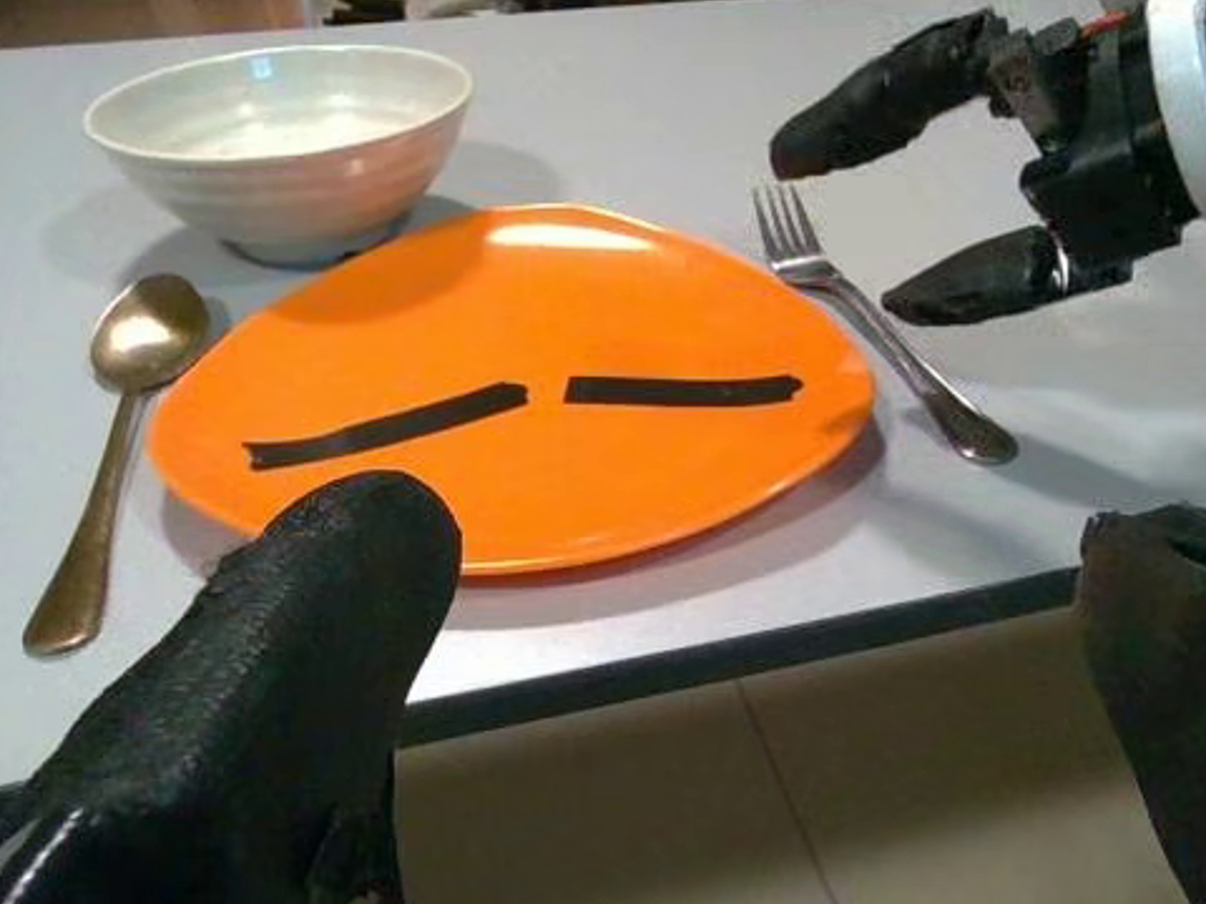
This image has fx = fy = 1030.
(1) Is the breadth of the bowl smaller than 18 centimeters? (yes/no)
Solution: yes
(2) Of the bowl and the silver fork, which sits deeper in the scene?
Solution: the silver fork
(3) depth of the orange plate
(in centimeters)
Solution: ~40.4 centimeters
